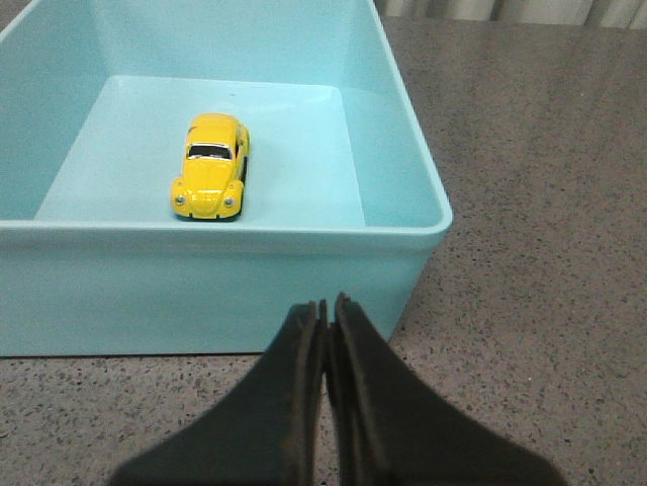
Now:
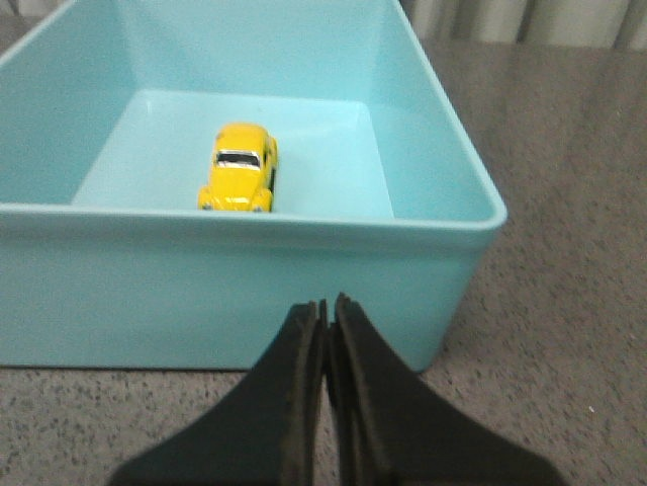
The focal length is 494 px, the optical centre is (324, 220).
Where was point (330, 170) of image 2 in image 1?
[300, 157]
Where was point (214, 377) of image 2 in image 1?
[187, 360]
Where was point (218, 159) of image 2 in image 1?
[191, 152]
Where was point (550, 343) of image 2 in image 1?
[498, 321]
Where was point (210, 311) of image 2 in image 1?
[180, 303]
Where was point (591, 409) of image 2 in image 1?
[529, 378]
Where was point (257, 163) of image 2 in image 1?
[229, 155]
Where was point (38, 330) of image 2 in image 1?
[21, 323]
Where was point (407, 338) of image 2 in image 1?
hidden
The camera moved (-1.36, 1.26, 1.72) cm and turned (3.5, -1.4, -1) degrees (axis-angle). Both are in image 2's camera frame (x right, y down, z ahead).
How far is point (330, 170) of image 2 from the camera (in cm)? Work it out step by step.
Same point in image 1: (300, 157)
Lens distortion: small
With the camera's turn undone = (300, 157) rotated by (-3.5, 1.4, 1) degrees = (313, 187)
Shift in x = 313 − 330 = -17 px
Pixels from centre = 313 − 324 = -11 px
Depth = (focal length × move right − pixels from centre × move ahead) / shift = (494 × (-1.36) − (-11) × 1.72) / (-17) = (-671.84 − (-18.92)) / (-17) = -652.92 / (-17) = 38.4 cm
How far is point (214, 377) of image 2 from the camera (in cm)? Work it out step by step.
Same point in image 1: (187, 360)
Lens distortion: small
With the camera's turn undone = (187, 360) rotated by (-3.5, 1.4, 1) degrees = (195, 390)
Shift in x = 195 − 214 = -19 px
Pixels from centre = 195 − 324 = -129 px
Depth = (focal length × move right − pixels from centre × move ahead) / shift = (494 × (-1.36) − (-129) × 1.72) / (-19) = (-671.84 − (-221.88)) / (-19) = -449.96 / (-19) = 23.7 cm
